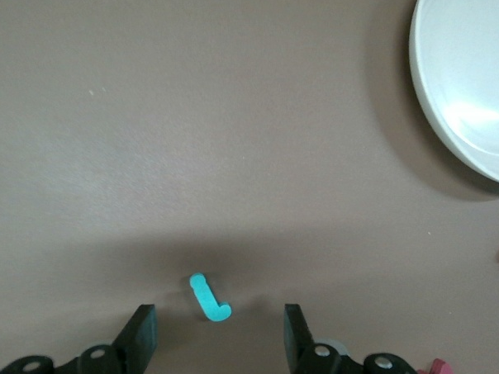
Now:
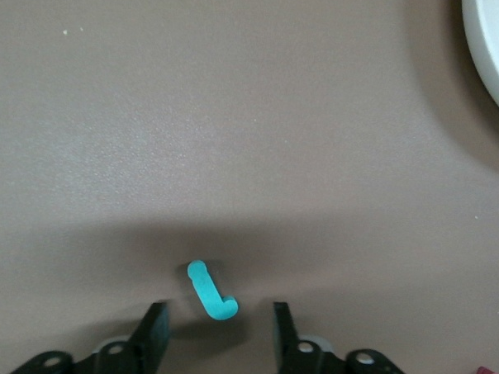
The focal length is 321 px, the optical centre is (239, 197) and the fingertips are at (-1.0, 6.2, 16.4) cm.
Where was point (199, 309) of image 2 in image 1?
[199, 313]
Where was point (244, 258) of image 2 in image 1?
[237, 270]
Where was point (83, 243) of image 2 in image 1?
[88, 259]
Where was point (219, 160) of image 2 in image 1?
[214, 191]
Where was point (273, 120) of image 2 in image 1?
[258, 157]
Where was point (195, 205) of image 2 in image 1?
[195, 228]
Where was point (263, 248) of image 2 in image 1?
[253, 261]
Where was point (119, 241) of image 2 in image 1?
[124, 257]
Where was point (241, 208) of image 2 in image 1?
[233, 229]
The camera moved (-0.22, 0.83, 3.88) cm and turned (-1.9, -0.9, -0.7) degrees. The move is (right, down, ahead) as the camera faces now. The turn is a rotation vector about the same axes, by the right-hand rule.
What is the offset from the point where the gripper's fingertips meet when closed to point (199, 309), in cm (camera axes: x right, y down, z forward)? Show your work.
In image 1: (199, 313)
Lens distortion: small
Corrected for the turn = (199, 313) rotated by (1.9, 0.9, 0.7) degrees = (203, 300)
Parallax in y = 300 - 309 = -9 px, too small to triangulate
Depth by eye ≈ 16.5 cm
Right of the camera = (x - centre x) * depth / focal length = (199 - 239) * 16.5 / 321 = -2.1 cm
Down from the camera = (y - centre y) * depth / focal length = (309 - 197) * 16.5 / 321 = 5.8 cm
Offset = (right, down, depth) - fingertips = (-2.1, 5.8, 16.5) - (-1.0, 6.2, 16.4) = (-1.1, -0.4, 0.1) cm
Is that point where the fingertips would close? yes
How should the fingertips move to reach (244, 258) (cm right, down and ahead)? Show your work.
In image 1: (237, 270)
Lens distortion: small
Corrected for the turn = (237, 270) rotated by (1.9, 0.9, 0.7) degrees = (241, 259)
Parallax in x = 241 - 244 = -3 px, too small to triangulate
Depth by eye ≈ 17.0 cm
Right of the camera = (x - centre x) * depth / focal length = (244 - 239) * 17.0 / 321 = 0.3 cm
Down from the camera = (y - centre y) * depth / focal length = (258 - 197) * 17.0 / 321 = 3.2 cm
Offset = (right, down, depth) - fingertips = (0.3, 3.2, 17.0) - (-1.0, 6.2, 16.4) = (1.3, -3.0, 0.6) cm
Is that point where the fingertips would close? no
